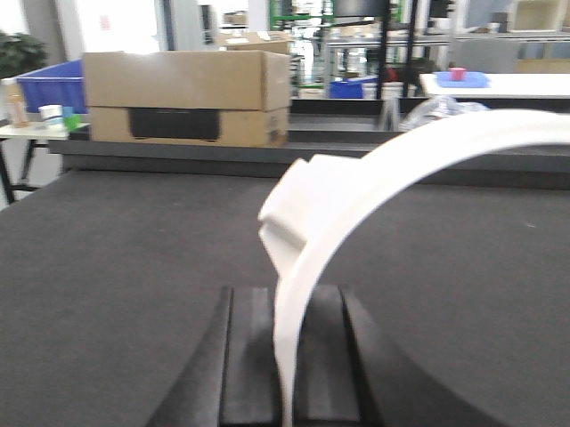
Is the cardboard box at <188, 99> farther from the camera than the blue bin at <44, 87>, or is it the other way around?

the blue bin

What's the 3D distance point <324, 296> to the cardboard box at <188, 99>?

99.4 cm

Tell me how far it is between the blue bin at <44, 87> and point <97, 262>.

128.5 cm

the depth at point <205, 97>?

102.4 cm

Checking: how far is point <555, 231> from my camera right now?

77.1 cm

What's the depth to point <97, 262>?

74.5 cm

